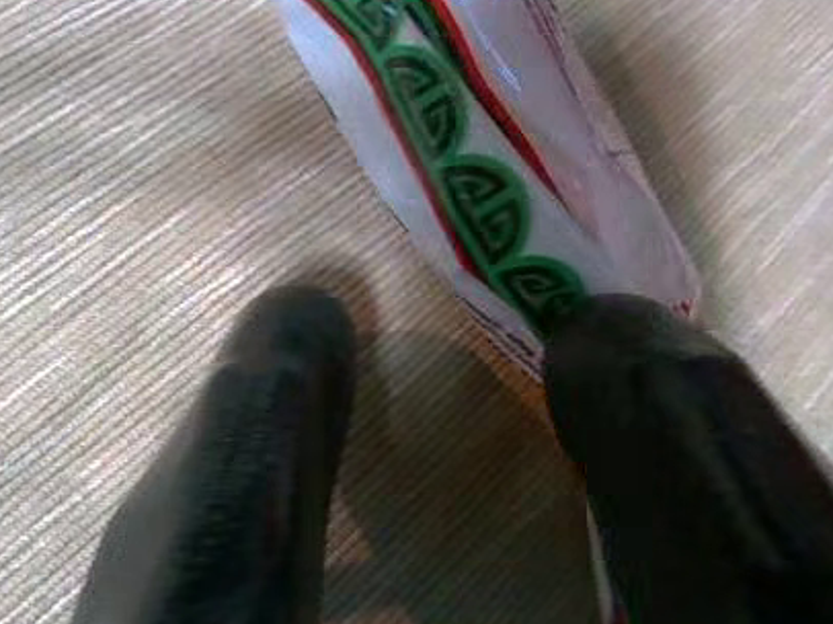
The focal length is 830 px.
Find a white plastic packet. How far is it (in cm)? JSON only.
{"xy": [423, 27], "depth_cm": 10.4}
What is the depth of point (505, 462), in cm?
10.9
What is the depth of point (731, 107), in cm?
13.6
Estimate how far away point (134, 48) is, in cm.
11.0
